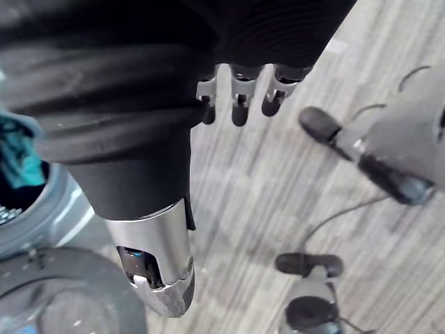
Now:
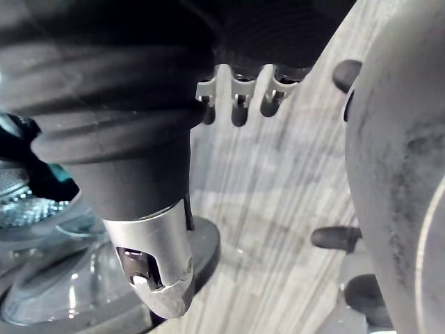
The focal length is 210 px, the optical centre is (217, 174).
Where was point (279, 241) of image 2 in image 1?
[244, 263]
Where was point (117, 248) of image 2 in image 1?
on the gripper
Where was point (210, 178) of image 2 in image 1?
hidden
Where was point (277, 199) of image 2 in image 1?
[246, 222]
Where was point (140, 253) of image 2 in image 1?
on the gripper
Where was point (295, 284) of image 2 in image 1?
[257, 307]
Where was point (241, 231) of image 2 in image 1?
[209, 252]
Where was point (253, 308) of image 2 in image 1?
[214, 332]
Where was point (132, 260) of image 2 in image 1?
on the gripper
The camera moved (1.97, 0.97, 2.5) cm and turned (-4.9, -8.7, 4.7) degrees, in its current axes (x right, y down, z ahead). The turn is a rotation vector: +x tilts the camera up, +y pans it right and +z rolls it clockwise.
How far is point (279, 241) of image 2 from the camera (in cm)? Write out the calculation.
Match in image 1: (244, 263)
Lens distortion: small
Corrected for the turn = (244, 263) rotated by (4.9, 8.7, -4.7) degrees = (282, 241)
Shift in x = 282 - 279 = 3 px, too small to triangulate
Depth by eye: about 64.6 cm
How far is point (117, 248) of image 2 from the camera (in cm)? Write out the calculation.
Match in image 1: it moves with the camera, so can't triangulate
Depth by eye: about 7.3 cm
